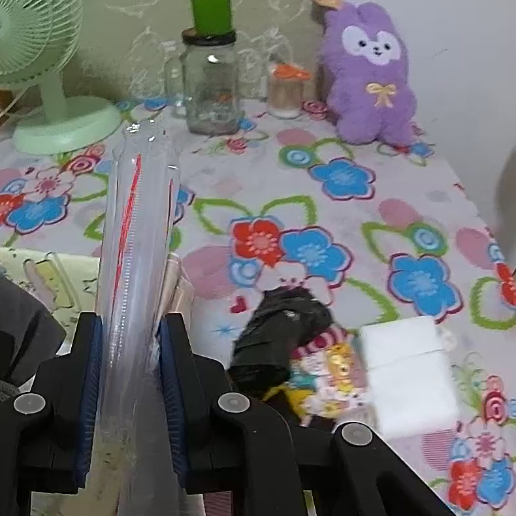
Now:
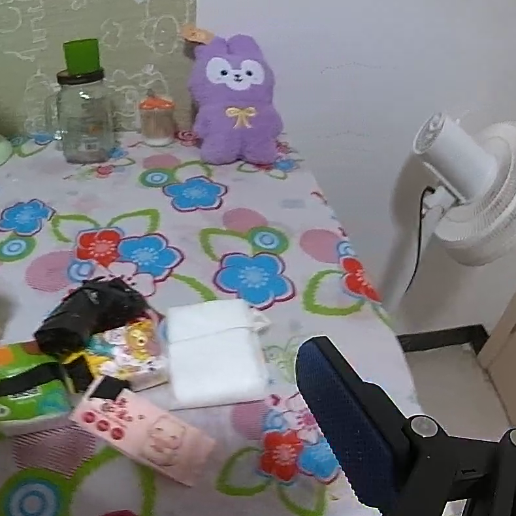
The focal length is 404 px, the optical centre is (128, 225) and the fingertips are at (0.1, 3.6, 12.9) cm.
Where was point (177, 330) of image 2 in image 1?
[375, 354]
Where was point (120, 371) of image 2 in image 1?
[327, 408]
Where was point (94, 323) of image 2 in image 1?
[295, 351]
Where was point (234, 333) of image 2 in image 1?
[428, 356]
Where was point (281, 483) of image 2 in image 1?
[463, 514]
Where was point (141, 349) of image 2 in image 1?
[344, 379]
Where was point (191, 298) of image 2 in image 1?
[372, 309]
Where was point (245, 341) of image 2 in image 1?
[440, 365]
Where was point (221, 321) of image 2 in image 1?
[415, 342]
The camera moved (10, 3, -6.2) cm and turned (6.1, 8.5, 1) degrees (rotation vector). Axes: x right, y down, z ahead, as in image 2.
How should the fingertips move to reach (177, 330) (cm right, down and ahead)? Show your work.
Same point in image 1: (375, 354)
Lens distortion: too large to triangulate
Depth ≈ 30.3 cm
Right of the camera ≈ 3.8 cm
Down from the camera ≈ 8.2 cm
From the fingertips = (right, down, depth) − fingertips = (3.8, 8.2, 30.3) − (0.1, 3.6, 12.9) = (3.7, 4.6, 17.4) cm
Between the fingers? no
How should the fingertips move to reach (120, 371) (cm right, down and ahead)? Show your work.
Same point in image 1: (327, 408)
Lens distortion: too large to triangulate
Depth ≈ 27.5 cm
Right of the camera ≈ -0.6 cm
Down from the camera ≈ 10.5 cm
From the fingertips = (right, down, depth) − fingertips = (-0.6, 10.5, 27.5) − (0.1, 3.6, 12.9) = (-0.7, 6.9, 14.6) cm
Between the fingers? no
